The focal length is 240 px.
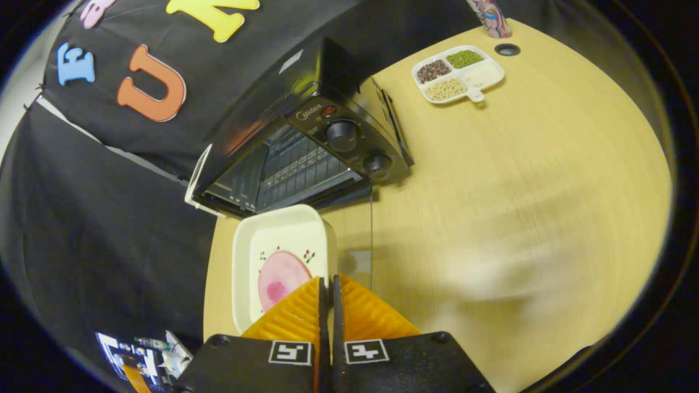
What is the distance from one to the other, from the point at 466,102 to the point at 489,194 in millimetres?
182

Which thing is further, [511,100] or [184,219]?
[184,219]

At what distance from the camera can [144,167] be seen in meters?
0.782

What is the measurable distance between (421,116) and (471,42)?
265 millimetres

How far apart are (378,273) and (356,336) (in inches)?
8.95

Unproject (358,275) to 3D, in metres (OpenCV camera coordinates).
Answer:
(0.015, 0.129, 0.319)

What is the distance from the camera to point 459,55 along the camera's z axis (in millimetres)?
336

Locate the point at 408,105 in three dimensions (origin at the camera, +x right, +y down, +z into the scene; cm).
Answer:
(11.5, -19.1, 39.7)

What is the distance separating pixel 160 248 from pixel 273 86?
1001mm

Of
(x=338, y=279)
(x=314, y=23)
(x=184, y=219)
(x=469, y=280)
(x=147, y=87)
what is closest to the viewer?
(x=338, y=279)

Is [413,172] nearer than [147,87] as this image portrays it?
Yes

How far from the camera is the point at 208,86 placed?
558mm

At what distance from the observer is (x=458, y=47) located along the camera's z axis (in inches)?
13.39

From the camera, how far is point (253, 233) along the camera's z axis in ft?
0.779

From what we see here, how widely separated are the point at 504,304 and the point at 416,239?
0.502 ft

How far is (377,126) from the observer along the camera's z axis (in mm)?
257

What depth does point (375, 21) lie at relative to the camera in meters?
0.415

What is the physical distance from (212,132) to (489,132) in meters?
0.886

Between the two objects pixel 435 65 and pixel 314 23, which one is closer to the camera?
pixel 435 65

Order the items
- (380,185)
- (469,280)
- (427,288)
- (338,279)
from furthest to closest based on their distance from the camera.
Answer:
(380,185), (427,288), (469,280), (338,279)

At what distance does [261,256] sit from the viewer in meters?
0.219

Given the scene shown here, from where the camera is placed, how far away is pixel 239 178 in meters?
0.449

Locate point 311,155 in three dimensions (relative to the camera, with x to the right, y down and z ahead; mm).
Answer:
(-71, -89, 429)
